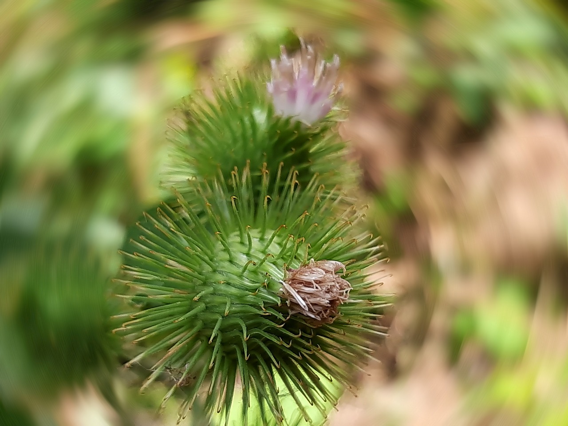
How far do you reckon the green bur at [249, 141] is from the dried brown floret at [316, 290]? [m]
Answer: 0.027 m
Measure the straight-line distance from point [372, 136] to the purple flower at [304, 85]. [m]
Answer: 0.048 m
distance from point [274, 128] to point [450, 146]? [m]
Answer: 0.055 m
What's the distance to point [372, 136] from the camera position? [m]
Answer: 0.150 m
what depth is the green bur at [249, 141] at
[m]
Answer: 0.104 m
